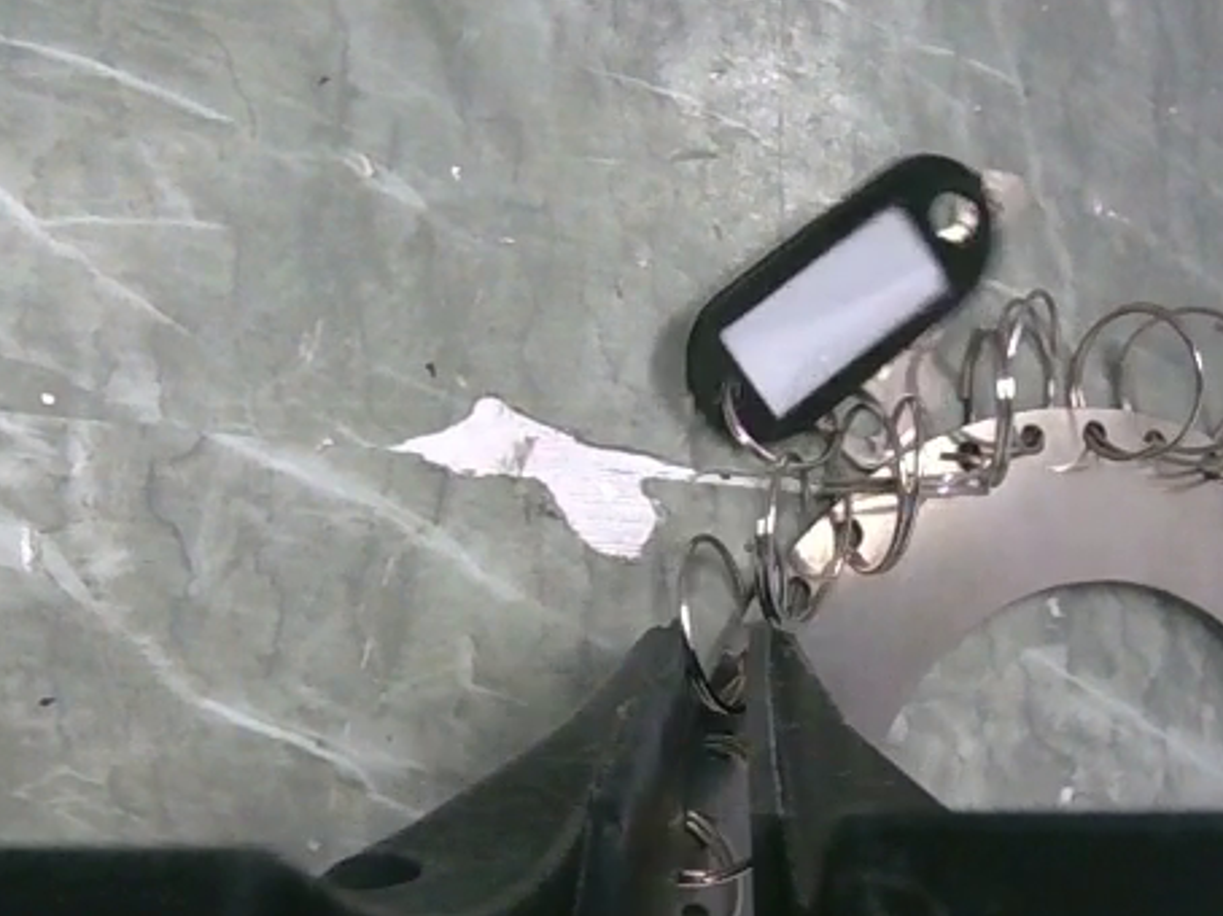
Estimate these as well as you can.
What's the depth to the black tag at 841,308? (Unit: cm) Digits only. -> 16.0
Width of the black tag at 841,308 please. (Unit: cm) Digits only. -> 2.2
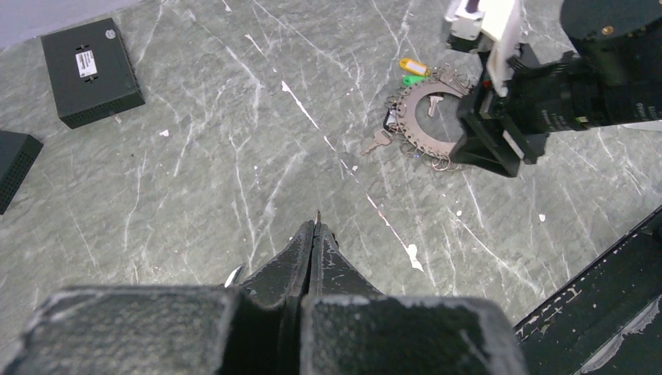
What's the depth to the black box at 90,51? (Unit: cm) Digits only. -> 47.4
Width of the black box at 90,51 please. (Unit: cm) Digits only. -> 10.1
